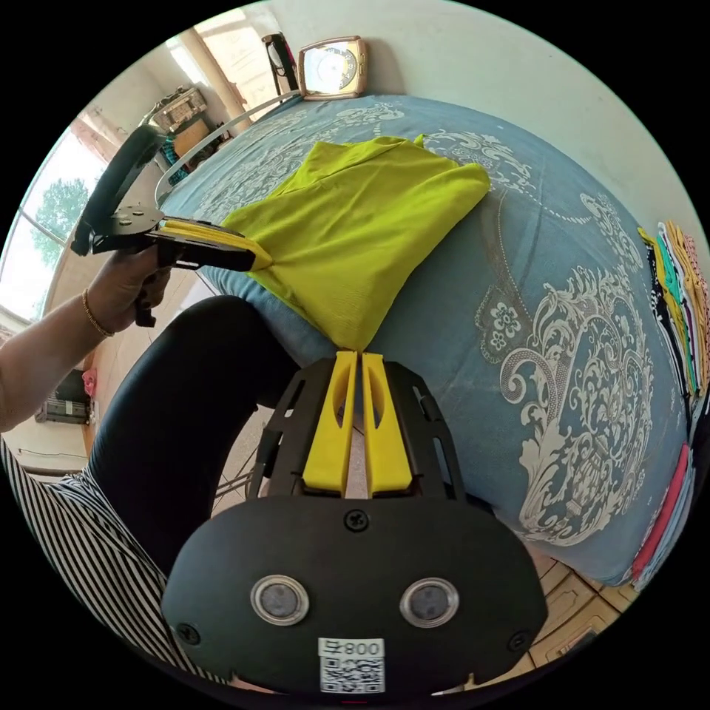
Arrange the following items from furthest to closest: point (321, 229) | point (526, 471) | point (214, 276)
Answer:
1. point (214, 276)
2. point (321, 229)
3. point (526, 471)

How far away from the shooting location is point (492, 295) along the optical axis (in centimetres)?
26.4

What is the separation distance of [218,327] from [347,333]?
20.4 centimetres

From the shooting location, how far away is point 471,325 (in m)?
0.259

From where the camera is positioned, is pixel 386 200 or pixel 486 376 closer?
pixel 486 376

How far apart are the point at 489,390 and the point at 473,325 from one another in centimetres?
9.0

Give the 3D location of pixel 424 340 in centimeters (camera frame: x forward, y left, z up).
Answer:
(26.3, -8.8, 2.7)

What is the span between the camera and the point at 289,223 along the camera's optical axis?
296 millimetres

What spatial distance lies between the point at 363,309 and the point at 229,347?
20.8 cm

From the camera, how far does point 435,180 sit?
0.298 m

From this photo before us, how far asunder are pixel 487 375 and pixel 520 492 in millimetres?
179

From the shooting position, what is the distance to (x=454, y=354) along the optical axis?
25.3 centimetres

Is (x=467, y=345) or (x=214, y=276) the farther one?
(x=214, y=276)

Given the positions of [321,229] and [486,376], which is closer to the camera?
[486,376]

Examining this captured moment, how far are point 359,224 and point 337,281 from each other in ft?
0.455

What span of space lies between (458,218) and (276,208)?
1.060 feet

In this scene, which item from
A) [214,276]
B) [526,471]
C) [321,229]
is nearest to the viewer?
[526,471]

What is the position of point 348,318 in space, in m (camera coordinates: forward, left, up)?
(0.237, 0.010, 0.049)

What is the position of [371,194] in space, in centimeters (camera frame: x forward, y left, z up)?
(30.6, -2.6, 30.1)

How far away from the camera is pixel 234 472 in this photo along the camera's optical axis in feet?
3.355

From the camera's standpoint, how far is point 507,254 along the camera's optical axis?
0.900 ft

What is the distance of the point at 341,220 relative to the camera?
301 millimetres

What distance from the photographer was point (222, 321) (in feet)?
0.919
